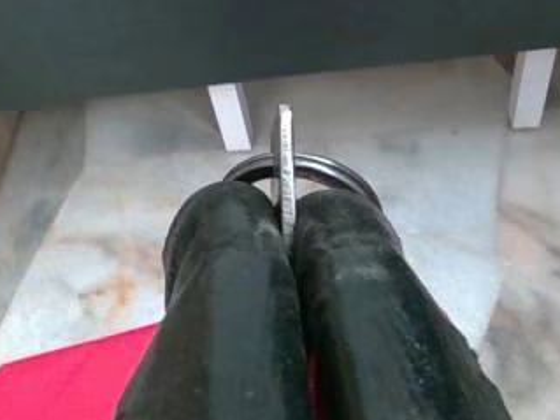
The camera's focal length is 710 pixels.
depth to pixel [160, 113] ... 109 centimetres.
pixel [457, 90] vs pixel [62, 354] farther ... Pixel [457, 90].
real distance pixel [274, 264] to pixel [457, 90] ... 102 centimetres.
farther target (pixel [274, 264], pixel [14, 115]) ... Pixel [14, 115].
